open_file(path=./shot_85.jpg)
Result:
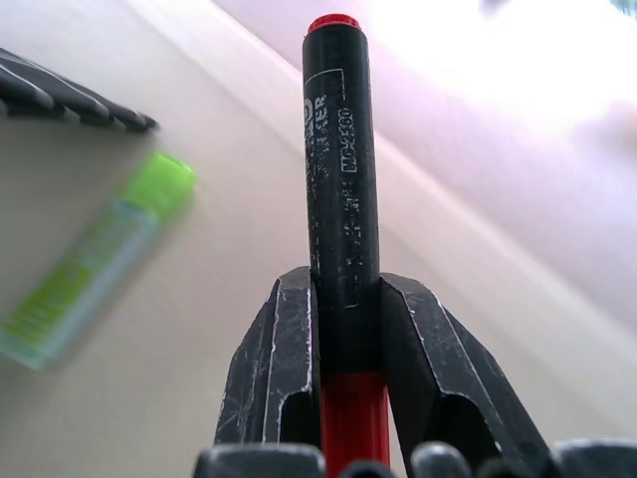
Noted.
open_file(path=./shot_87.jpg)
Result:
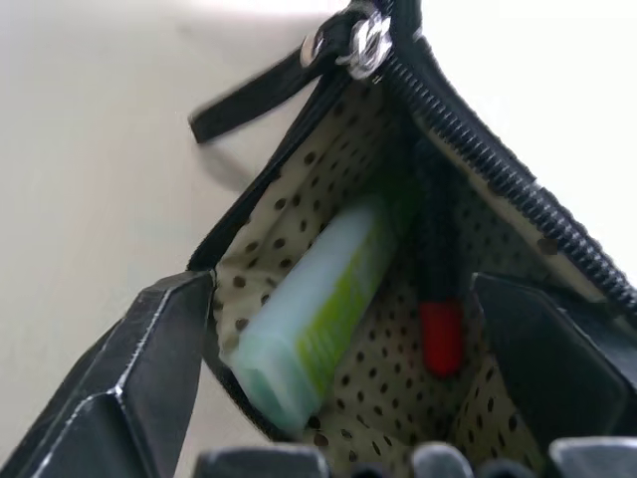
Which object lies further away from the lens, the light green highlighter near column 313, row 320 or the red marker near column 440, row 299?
red marker
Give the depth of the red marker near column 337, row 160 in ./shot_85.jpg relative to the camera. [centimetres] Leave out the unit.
9.1
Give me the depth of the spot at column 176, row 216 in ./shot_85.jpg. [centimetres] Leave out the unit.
17.8
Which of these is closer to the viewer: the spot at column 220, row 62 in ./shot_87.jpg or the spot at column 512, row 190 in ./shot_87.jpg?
spot at column 512, row 190 in ./shot_87.jpg
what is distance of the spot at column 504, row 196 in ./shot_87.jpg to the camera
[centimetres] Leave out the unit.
7.4
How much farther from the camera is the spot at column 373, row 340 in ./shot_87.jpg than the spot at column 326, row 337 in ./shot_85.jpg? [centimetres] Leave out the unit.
3.7
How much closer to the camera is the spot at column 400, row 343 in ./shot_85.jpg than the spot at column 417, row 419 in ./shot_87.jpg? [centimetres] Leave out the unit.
4.9
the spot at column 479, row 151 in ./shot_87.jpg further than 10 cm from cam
No.
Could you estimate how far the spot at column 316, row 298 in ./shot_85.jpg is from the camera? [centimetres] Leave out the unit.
8.3
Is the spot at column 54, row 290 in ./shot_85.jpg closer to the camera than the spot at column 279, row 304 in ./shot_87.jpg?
No.
